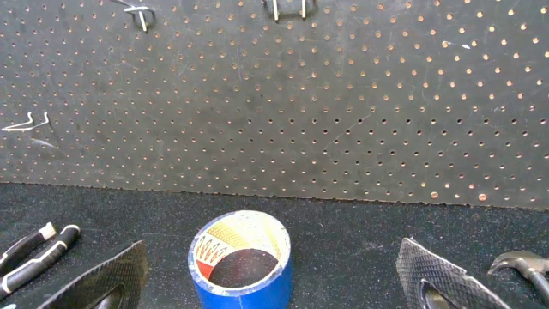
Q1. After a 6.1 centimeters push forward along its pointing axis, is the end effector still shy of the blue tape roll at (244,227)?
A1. yes

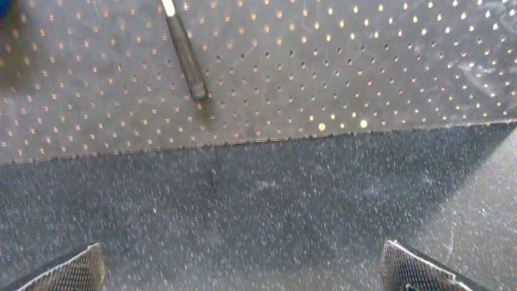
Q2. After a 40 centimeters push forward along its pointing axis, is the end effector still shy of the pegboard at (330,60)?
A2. no

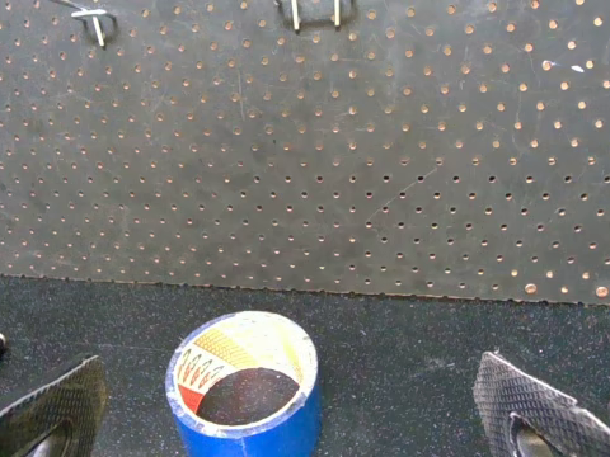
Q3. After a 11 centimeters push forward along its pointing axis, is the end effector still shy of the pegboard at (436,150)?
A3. yes

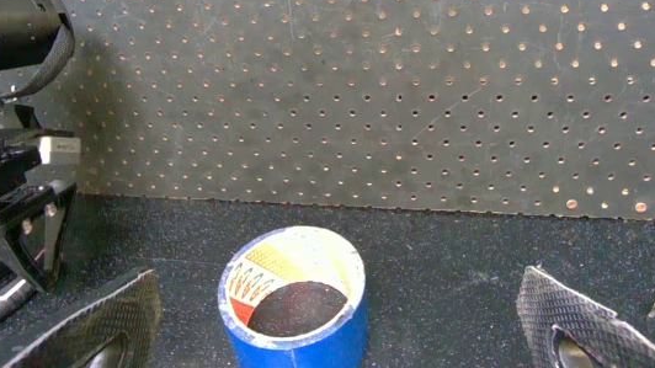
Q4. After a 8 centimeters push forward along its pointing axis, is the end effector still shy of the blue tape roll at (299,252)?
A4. yes

